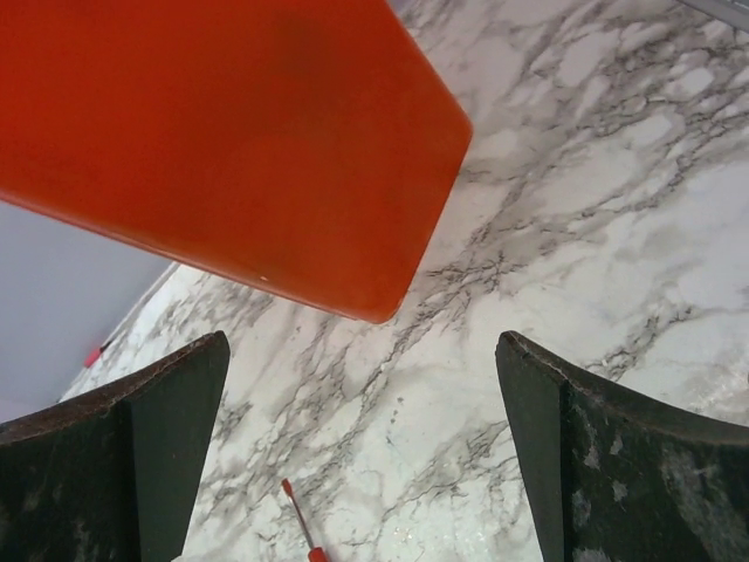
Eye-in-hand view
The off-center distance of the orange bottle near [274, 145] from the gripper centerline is 6 cm left.
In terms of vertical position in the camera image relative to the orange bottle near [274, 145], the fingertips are further down.
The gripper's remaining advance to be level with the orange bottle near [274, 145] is 18 cm.
